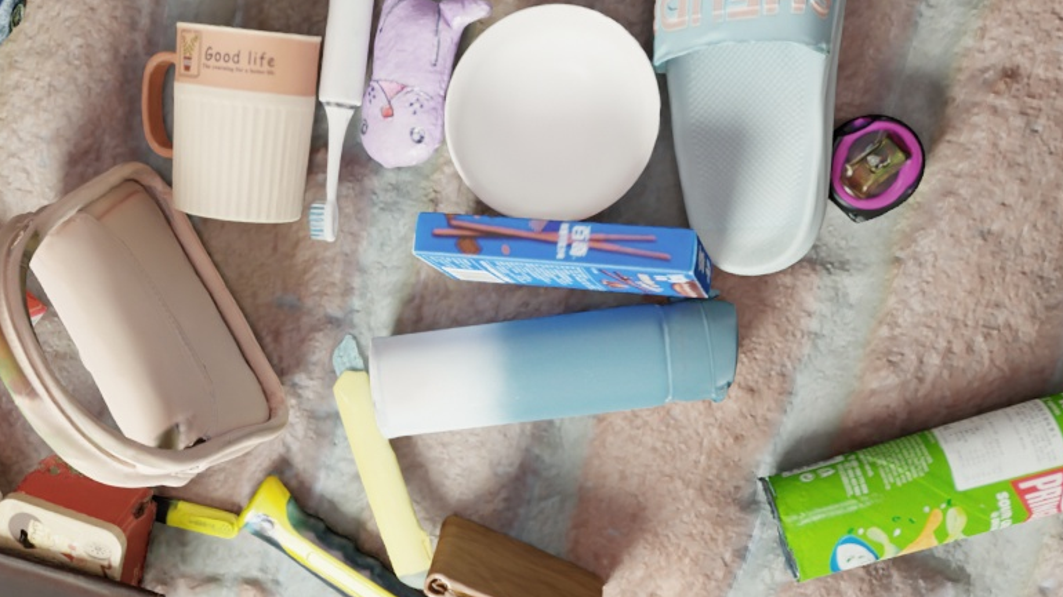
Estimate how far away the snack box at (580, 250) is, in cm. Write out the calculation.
Edges: (412, 243), (712, 265)
Real span across the view ≈ 17.1 cm
Span in the image = √((712 − 412)² + (265 − 243)²) = 301 px
Focal length ≈ 1270 px
Depth = focal length × real span ÷ span in the image = 1270 × 17.1 ÷ 301 = 72.1 cm
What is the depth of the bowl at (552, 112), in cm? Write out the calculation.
Edges: (444, 112), (660, 112)
Real span across the view ≈ 12.5 cm
Span in the image = 660 − 444 = 216 px
Depth = focal length × real span ÷ span in the image = 1270 × 12.5 ÷ 216 = 73.5 cm
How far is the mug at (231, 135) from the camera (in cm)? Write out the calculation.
Edges: (228, 26), (228, 221)
Real span across the view ≈ 11.6 cm
Span in the image = 221 − 26 = 195 px
Depth = focal length × real span ÷ span in the image = 1270 × 11.6 ÷ 195 = 75.5 cm
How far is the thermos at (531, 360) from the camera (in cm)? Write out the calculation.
Edges: (370, 388), (738, 346)
Real span across the view ≈ 22.5 cm
Span in the image = √((738 − 370)² + (388 − 346)²) = 370 px
Depth = focal length × real span ÷ span in the image = 1270 × 22.5 ÷ 370 = 77.2 cm
